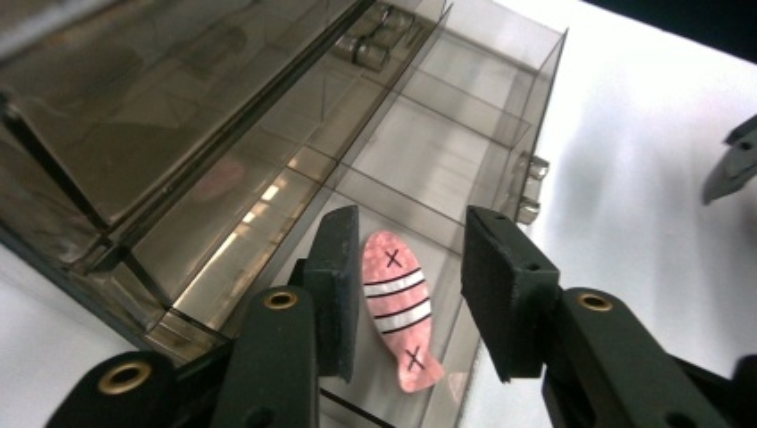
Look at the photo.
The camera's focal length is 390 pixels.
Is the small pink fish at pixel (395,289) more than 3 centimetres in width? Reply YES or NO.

NO.

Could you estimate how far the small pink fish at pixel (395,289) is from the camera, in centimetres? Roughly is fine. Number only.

13

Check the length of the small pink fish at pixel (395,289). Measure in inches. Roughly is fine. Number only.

2

